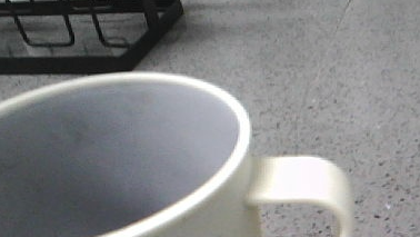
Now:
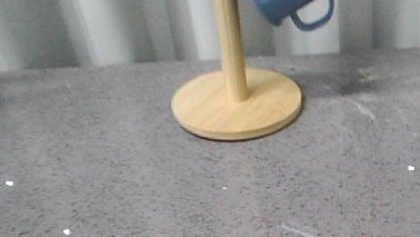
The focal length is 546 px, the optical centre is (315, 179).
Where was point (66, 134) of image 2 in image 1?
[333, 70]
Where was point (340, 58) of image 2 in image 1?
out of view
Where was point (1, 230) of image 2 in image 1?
hidden
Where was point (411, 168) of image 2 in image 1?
out of view
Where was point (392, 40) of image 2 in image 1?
out of view
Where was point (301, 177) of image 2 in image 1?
out of view
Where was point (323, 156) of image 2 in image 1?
out of view
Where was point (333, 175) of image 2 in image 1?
out of view
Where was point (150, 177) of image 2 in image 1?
out of view
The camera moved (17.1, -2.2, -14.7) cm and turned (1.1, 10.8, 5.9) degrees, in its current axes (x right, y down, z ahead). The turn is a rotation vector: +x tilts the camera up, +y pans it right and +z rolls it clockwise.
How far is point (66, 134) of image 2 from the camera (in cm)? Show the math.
Same point in image 1: (333, 70)
Lens distortion: small
With the camera's turn undone = (333, 70) rotated by (-1.1, -10.8, -5.9) degrees = (219, 84)
Shift in x = 219 - 66 = 153 px
Pixels from centre = 219 - 315 = -96 px
Depth = (focal length × move right - pixels from centre × move ahead) / shift = (546 × 17.1 - (-96) × (-14.7)) / 153 = (9336.6 - 1411.2) / 153 = 7925.4 / 153 = 51.8 cm
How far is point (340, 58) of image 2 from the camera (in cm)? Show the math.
Same point in image 1: out of view, so can't triangulate
Depth ≈ 64.0 cm
